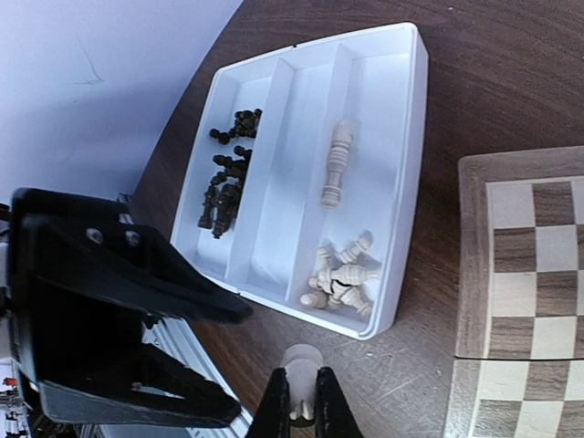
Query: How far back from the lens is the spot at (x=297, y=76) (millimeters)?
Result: 344
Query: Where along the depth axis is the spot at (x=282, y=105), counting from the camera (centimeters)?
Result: 34.1
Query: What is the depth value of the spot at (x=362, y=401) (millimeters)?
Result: 231
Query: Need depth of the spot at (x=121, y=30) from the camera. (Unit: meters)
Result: 0.419
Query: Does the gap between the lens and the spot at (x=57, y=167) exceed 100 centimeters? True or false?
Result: False
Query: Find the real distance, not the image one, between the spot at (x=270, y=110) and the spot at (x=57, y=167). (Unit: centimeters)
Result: 47.1
